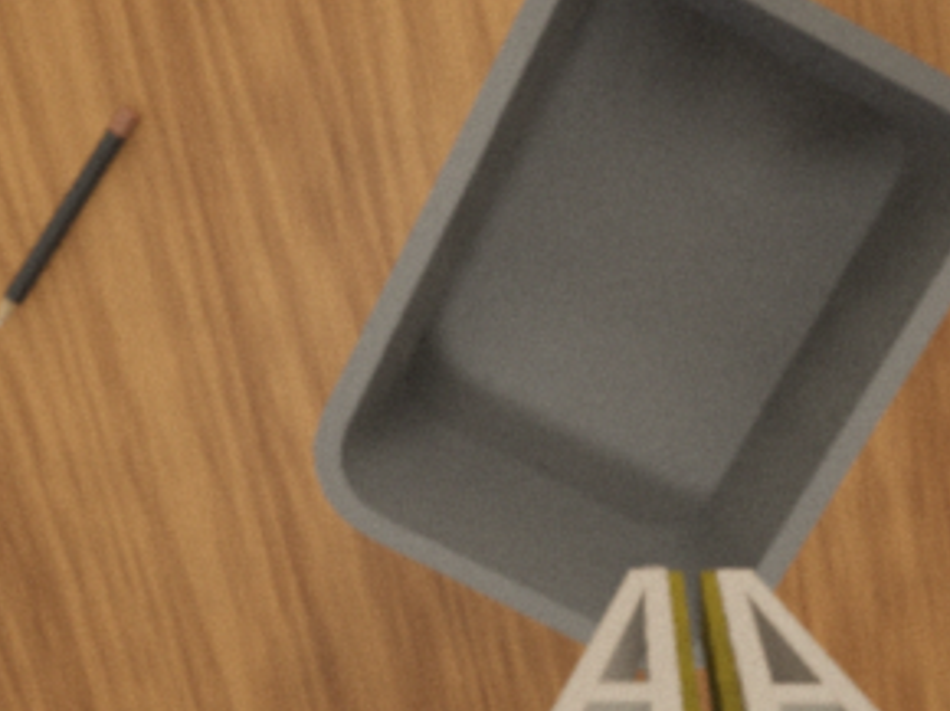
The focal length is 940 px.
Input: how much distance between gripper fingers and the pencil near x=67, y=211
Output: 26.4 cm
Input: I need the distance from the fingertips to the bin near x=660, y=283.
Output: 18.4 cm
